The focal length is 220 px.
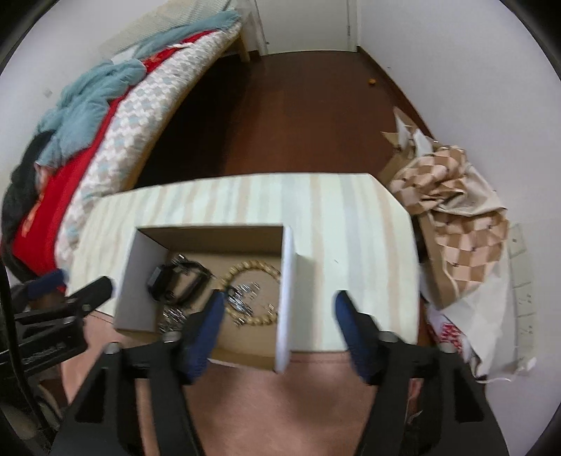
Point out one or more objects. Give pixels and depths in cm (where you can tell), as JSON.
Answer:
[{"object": "black watch", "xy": [177, 280], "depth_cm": 24.2}, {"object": "striped table", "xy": [351, 217], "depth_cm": 24.0}, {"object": "silver chain", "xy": [172, 317]}, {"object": "wooden bead bracelet", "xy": [252, 291]}, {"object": "open cardboard box", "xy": [286, 291], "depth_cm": 15.6}]

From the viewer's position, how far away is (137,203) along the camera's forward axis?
1.019 ft

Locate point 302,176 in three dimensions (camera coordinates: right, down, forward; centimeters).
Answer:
(3.1, -8.2, 27.6)

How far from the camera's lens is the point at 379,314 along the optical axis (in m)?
0.197

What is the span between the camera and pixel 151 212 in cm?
29.6

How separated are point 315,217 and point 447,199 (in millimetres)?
455

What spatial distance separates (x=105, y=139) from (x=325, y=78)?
53.56 inches

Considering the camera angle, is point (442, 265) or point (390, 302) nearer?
point (390, 302)

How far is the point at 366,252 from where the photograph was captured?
0.223 meters

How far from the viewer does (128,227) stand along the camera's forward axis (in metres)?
0.294

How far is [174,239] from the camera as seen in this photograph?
0.731 feet

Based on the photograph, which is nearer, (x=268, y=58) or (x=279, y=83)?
(x=279, y=83)

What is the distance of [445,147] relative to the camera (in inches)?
20.67

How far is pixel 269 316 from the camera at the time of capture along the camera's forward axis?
0.209m

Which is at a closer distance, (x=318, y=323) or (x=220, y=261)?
(x=318, y=323)

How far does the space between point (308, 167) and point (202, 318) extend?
0.836 m

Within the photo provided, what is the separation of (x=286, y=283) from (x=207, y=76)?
1.997m

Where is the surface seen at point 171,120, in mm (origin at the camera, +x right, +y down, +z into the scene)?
(-724, -797, 1165)
